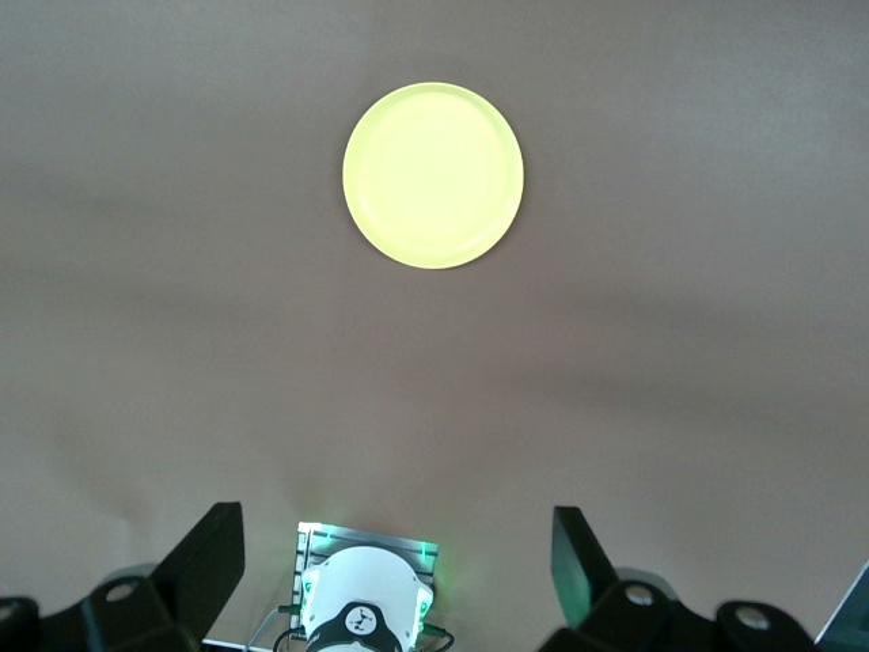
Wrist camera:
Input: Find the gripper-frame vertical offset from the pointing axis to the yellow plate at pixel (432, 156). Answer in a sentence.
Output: The up/down offset of the yellow plate at pixel (432, 156) from the tool axis, in gripper coordinates, is 19.1 cm up.
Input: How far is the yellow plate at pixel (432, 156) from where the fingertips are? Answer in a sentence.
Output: The yellow plate at pixel (432, 156) lies roughly 44.6 cm from the fingertips.
